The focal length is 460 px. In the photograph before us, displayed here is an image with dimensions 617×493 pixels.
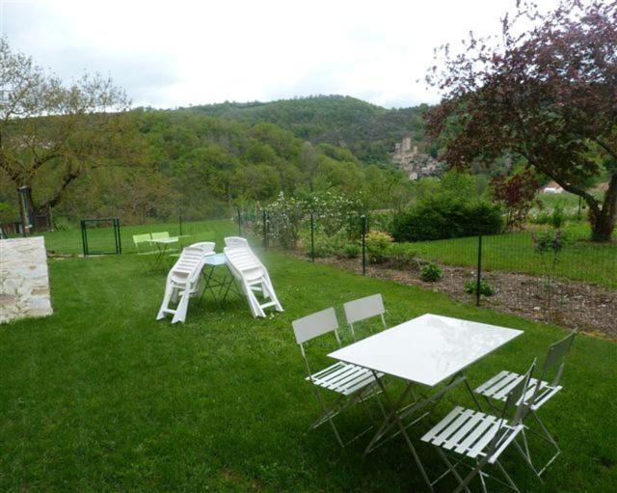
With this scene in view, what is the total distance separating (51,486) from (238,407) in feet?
4.56

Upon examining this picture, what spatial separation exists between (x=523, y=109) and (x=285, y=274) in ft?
19.8

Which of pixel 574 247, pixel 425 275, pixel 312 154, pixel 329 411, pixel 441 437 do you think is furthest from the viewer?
pixel 312 154

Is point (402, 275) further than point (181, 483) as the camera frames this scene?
Yes

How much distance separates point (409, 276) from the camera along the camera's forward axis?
8930 mm

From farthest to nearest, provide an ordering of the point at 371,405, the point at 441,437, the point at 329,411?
the point at 371,405 → the point at 329,411 → the point at 441,437

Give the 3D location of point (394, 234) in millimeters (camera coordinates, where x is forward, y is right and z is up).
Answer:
(14023, 2618, 351)

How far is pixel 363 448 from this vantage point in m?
3.21

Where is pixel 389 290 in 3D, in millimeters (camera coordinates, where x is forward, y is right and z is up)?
(7828, 1380, -751)

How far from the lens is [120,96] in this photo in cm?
1884

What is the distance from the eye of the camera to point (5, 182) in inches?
644

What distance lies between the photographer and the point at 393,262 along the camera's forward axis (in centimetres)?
989

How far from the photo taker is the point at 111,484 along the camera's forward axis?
286 cm

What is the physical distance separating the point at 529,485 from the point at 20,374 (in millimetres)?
4553

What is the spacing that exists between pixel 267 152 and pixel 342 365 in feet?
118

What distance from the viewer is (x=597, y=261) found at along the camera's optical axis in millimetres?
7922

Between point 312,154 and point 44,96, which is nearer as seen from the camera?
point 44,96

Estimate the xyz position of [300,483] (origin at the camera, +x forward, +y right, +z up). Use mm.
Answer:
(2816, -50, -1445)

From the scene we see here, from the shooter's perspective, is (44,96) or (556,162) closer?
(556,162)

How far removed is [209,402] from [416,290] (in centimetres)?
474

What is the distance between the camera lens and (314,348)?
5047 mm

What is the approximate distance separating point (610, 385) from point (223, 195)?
3394cm

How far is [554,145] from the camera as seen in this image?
33.2 ft
